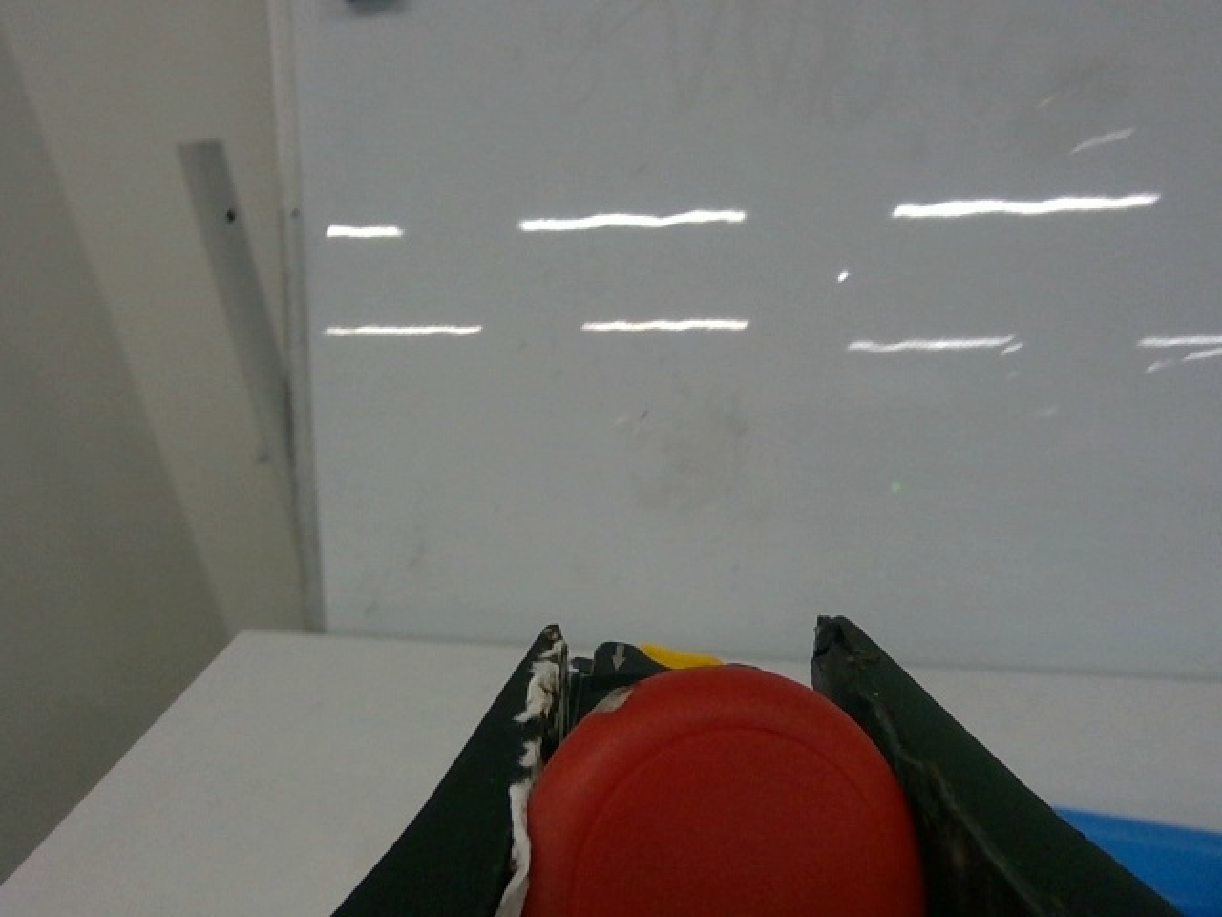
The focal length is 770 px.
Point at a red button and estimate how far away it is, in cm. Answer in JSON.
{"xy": [728, 793], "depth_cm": 6.6}
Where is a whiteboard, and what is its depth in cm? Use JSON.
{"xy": [732, 319], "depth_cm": 56.7}
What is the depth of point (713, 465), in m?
0.586
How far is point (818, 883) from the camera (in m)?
0.063
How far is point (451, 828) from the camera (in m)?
0.064
